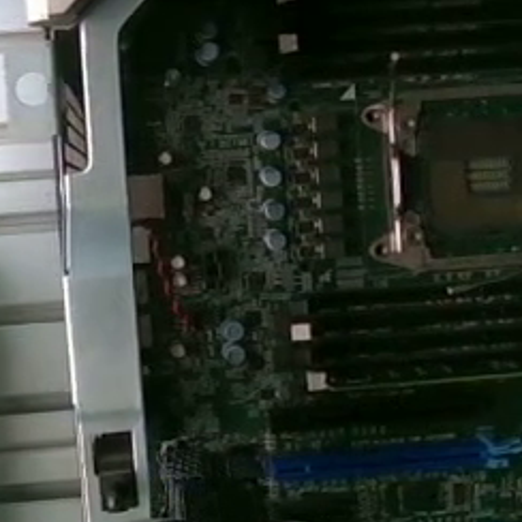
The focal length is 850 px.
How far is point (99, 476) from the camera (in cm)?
20.5
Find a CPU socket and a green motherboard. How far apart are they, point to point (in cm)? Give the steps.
CPU socket: at (488, 157), depth: about 35.2 cm
Green motherboard: at (473, 219), depth: about 35.2 cm
Offset across the image: about 2.7 cm
Depth offset = 35.2 - 35.2 = 0.0 cm
Distance = sqrt(offset across the image^2 + depth offset^2) = sqrt(2.7^2 + 0.0^2) = 2.7 cm
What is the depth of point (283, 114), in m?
0.350
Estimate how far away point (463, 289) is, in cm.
34.8
